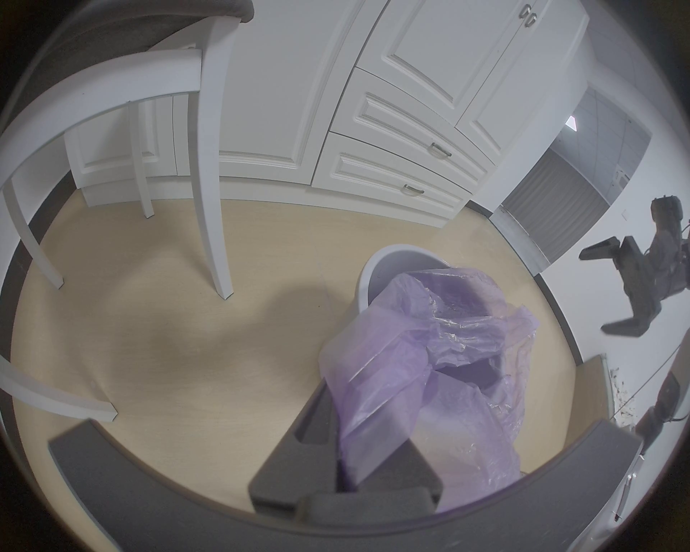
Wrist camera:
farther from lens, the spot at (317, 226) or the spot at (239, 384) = spot at (317, 226)
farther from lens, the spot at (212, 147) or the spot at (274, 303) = spot at (274, 303)
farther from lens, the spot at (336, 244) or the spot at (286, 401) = spot at (336, 244)
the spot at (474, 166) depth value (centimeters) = 63.0
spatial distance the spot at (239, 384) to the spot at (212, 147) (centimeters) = 34.2
